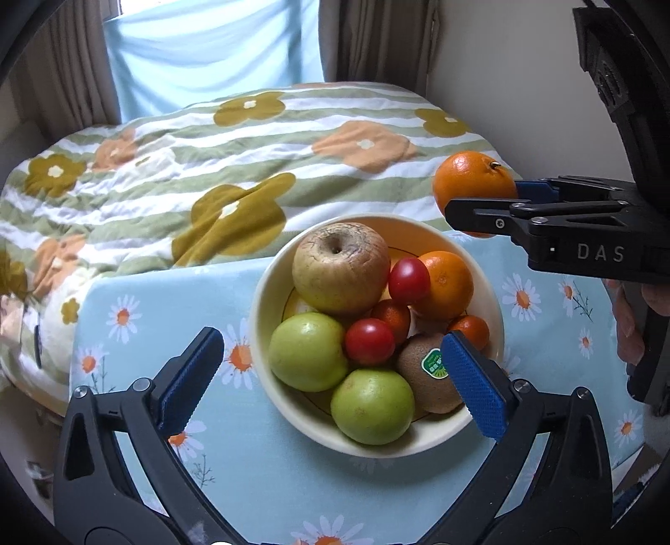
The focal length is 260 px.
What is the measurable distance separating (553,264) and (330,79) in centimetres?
138.3

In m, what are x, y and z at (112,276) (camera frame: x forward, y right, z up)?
(0.427, -0.503, -0.046)

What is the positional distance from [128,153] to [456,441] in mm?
1124

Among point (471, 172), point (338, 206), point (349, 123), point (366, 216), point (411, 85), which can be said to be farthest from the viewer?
point (411, 85)

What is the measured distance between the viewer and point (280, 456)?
5.78 inches

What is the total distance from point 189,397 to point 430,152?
76.8cm

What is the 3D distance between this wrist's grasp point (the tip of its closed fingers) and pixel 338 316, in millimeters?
43

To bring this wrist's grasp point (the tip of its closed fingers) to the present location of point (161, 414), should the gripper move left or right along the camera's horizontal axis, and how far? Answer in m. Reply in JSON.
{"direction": "left", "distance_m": 0.052}

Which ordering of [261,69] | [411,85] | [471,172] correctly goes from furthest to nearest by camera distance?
[411,85]
[261,69]
[471,172]

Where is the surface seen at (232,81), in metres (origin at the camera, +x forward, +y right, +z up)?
(1.026, -0.518, 0.896)

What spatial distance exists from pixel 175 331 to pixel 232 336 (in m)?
0.06

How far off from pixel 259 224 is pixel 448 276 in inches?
15.45

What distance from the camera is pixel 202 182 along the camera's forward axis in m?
0.58

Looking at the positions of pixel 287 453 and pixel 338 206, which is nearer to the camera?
pixel 287 453

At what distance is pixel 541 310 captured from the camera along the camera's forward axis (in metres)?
0.22

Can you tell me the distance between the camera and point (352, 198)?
21.72 inches

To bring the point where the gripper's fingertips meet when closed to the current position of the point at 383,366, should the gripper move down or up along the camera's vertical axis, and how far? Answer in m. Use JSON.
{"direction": "down", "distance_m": 0.036}

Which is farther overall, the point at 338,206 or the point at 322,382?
the point at 338,206

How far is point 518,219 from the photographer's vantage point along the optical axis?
0.10 meters

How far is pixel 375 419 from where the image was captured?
12.2 cm

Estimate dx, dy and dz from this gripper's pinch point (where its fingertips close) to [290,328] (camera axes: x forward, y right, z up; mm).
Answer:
(23, -26, -10)

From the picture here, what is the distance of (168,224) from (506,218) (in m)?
0.62

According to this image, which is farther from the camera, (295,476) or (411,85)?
(411,85)

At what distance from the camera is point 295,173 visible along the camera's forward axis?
1.840 ft

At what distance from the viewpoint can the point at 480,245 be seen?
0.27m

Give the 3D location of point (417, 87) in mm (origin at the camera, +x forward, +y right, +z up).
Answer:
(1095, 442, 886)

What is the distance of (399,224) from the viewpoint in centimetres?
23.4
